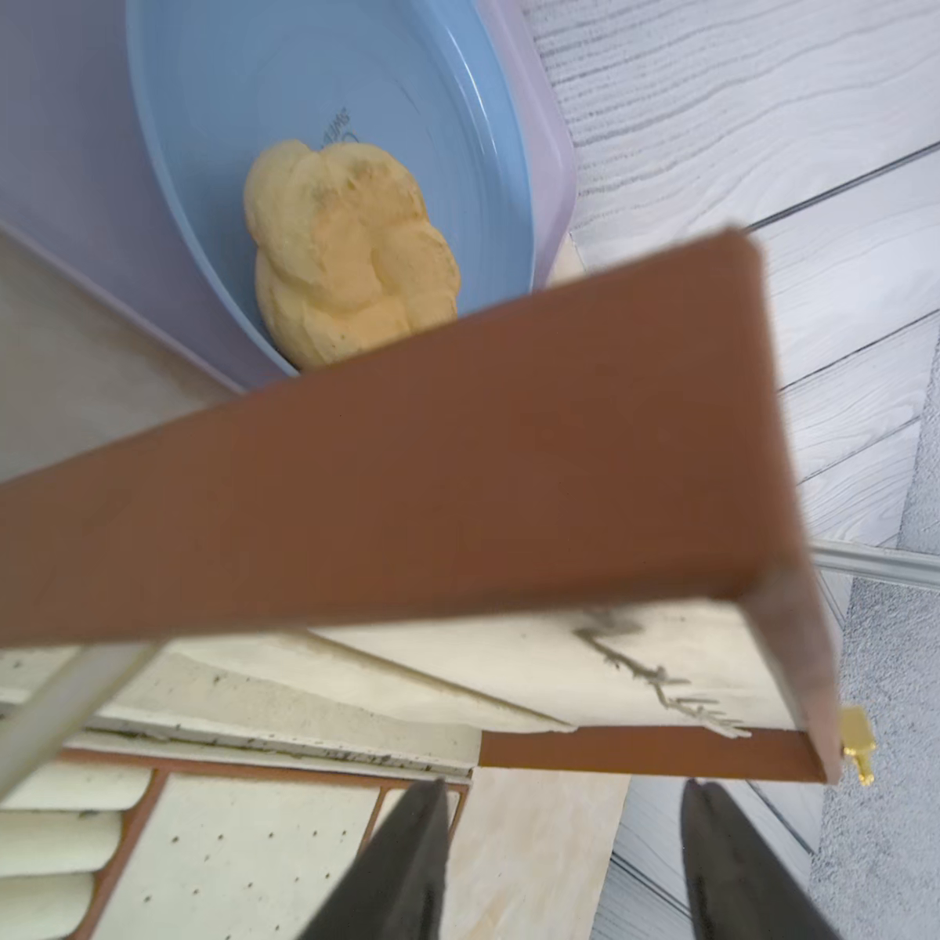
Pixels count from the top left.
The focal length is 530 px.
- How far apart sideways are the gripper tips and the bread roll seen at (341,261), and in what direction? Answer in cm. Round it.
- 8 cm to the left to line up with the bread roll seen at (341,261).
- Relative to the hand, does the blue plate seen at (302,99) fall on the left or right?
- Hmm, left.
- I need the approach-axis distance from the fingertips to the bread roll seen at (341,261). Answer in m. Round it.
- Looks like 0.15 m.
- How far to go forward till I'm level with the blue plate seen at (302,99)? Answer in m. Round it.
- Close to 0.19 m.
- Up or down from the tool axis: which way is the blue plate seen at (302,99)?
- In gripper coordinates, pointing straight at the blue plate seen at (302,99) requires the gripper to move up.
